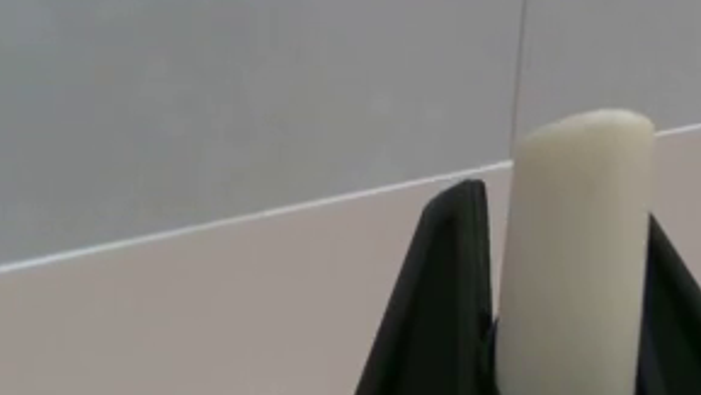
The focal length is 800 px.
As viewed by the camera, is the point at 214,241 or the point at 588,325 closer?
the point at 588,325

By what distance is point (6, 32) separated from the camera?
442 mm

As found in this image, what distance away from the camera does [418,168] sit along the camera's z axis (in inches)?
22.29

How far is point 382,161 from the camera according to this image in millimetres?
553

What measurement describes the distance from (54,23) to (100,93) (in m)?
0.044

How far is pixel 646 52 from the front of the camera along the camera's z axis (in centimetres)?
55.0

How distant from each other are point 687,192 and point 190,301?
1.137 ft

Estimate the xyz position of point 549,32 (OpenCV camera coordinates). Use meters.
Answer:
(0.133, -0.110, 0.522)

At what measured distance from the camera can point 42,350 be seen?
0.465 meters

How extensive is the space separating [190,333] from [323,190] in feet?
0.461

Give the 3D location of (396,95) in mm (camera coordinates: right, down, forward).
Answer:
(32, -66, 525)

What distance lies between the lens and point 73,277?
20.16 inches

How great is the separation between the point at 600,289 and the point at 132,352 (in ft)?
1.379

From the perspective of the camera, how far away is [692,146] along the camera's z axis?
1.877 feet

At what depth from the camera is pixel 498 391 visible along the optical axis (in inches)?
3.13

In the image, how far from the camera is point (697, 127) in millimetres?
592

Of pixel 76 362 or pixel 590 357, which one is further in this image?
pixel 76 362

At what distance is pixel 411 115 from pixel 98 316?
23.1 centimetres

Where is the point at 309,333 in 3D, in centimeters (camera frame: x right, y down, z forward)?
(-2.3, 7.9, 46.1)

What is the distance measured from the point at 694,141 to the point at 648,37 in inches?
3.69

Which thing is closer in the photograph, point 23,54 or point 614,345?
point 614,345
